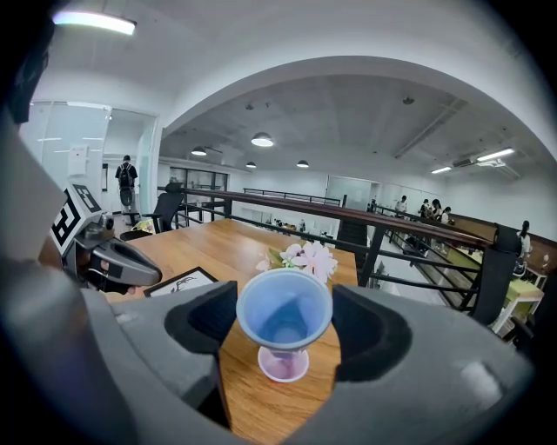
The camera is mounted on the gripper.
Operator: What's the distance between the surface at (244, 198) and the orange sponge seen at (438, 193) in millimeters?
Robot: I don't see an orange sponge.
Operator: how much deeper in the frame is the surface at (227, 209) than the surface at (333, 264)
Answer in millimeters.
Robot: about 982mm
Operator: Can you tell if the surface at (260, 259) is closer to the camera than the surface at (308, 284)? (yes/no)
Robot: no
